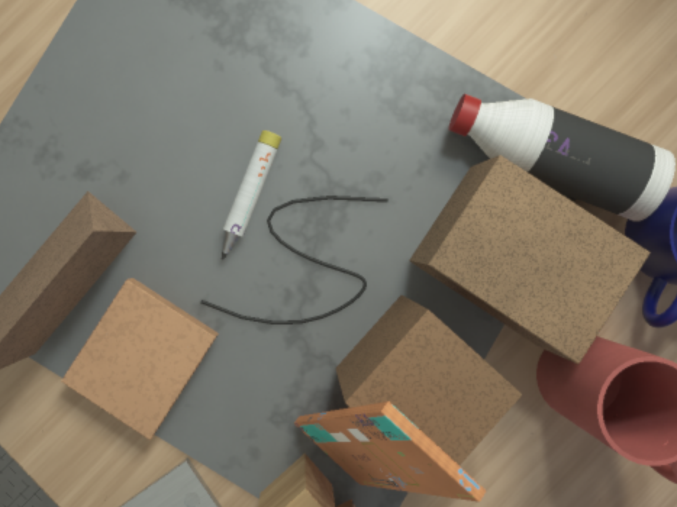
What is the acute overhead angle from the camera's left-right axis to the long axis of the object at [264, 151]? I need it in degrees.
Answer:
About 69 degrees
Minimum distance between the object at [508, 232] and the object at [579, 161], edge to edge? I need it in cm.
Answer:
About 0.5 cm
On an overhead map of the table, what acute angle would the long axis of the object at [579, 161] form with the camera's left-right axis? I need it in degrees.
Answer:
About 21 degrees
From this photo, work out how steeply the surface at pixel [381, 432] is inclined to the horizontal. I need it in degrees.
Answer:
About 67 degrees
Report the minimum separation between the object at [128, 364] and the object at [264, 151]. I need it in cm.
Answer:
About 5.2 cm
